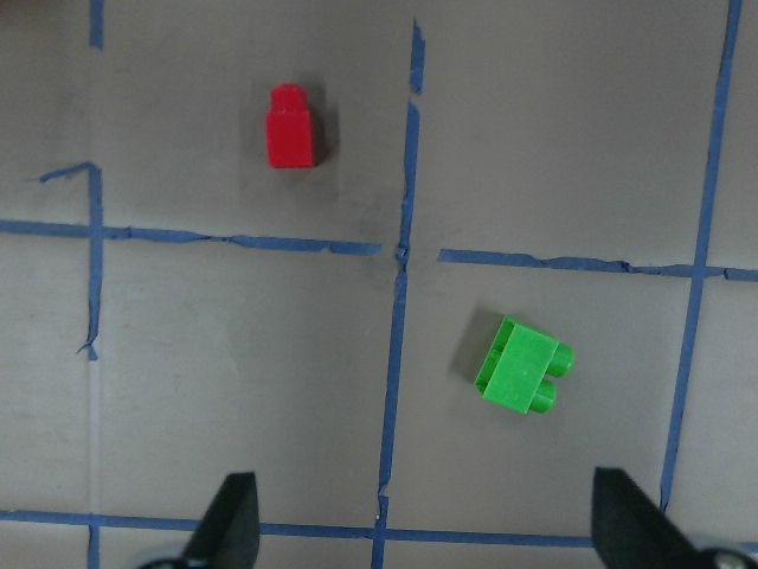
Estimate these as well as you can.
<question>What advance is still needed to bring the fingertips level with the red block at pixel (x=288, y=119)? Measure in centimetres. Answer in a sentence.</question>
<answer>The approach-axis offset between the TCP and the red block at pixel (x=288, y=119) is 24.7 centimetres.</answer>
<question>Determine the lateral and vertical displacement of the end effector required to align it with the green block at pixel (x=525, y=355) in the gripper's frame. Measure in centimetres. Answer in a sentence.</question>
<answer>The sideways and vertical offset from the gripper's axis to the green block at pixel (x=525, y=355) is 9.6 centimetres right and 2.4 centimetres down.</answer>
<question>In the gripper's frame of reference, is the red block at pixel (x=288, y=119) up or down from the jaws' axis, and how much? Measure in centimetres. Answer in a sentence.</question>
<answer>In gripper coordinates, the vertical correction needed to align with the red block at pixel (x=288, y=119) is 14.8 centimetres up.</answer>
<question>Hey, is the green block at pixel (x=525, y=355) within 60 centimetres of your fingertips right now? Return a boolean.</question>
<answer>True</answer>
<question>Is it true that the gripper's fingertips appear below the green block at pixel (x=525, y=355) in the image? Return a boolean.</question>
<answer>True.</answer>
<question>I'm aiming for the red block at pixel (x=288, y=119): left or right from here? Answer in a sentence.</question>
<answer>The side of the gripper that the red block at pixel (x=288, y=119) is on is the left.</answer>
